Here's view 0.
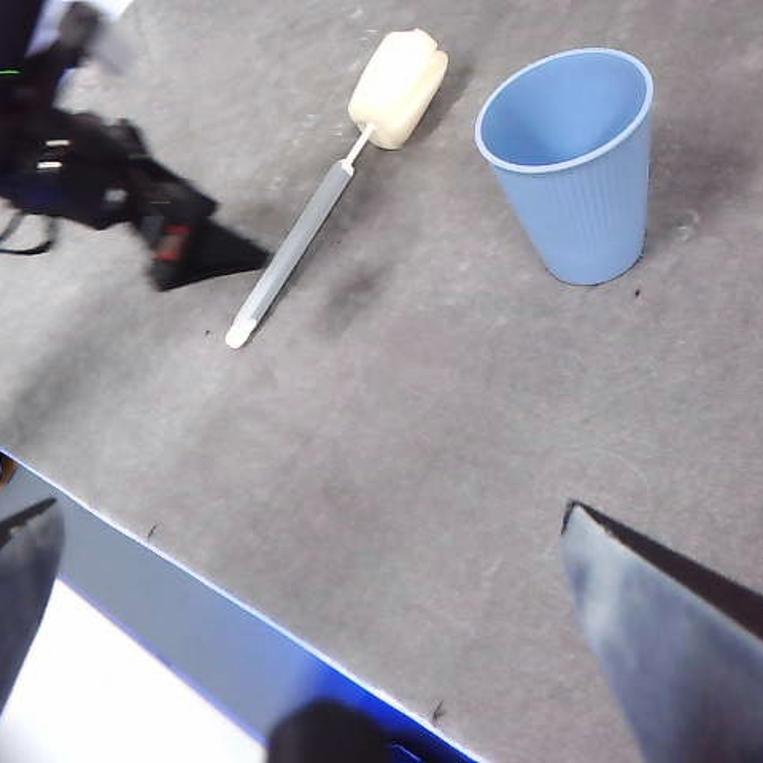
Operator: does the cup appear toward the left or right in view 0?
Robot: right
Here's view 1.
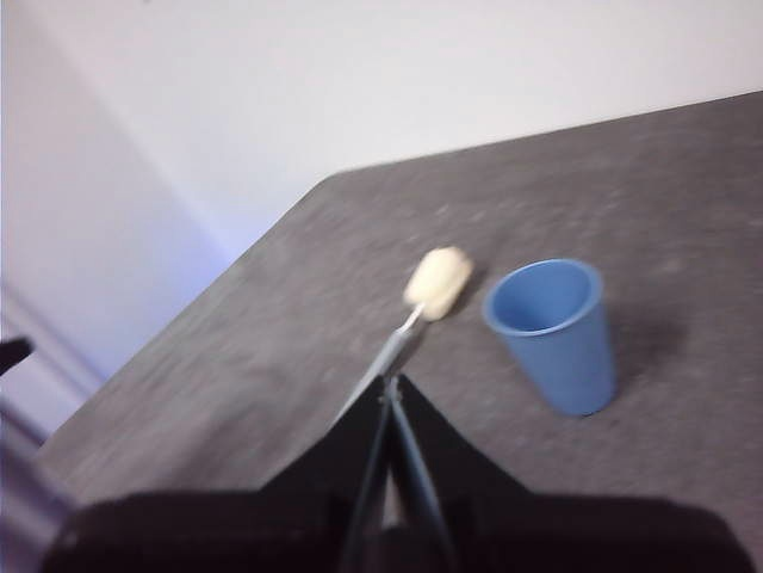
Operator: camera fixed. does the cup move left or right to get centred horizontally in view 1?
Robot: left
